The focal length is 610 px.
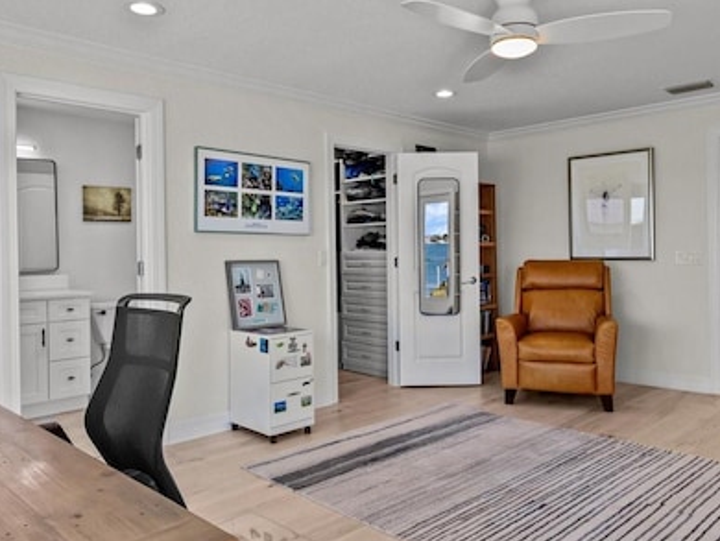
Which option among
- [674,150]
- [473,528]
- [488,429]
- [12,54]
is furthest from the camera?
[674,150]

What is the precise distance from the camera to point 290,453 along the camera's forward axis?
356cm

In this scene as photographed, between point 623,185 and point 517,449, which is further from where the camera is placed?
point 623,185

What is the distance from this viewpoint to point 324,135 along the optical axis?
4557 mm

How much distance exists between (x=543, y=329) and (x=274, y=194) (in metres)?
2.37

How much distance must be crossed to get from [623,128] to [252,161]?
10.4ft

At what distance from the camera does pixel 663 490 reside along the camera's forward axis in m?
2.91

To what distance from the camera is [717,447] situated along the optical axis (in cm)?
350

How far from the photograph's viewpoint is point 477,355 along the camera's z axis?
5.18 m

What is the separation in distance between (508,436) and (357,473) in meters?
1.07

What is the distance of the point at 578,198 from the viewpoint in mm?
5404

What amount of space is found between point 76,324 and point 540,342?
339cm

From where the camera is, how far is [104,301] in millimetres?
5169

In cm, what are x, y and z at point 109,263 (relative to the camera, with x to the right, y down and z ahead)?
(-211, -7, 522)

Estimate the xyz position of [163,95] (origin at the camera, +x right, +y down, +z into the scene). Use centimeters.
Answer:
(-119, -107, 370)

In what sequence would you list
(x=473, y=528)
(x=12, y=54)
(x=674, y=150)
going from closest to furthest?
(x=473, y=528) < (x=12, y=54) < (x=674, y=150)

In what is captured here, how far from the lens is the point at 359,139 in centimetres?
485

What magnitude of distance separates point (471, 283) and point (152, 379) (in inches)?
147

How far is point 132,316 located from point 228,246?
2174 millimetres

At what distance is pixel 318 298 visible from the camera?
15.0ft

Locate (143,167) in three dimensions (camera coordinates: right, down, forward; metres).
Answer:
(-1.30, -0.62, 3.67)

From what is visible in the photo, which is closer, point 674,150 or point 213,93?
point 213,93
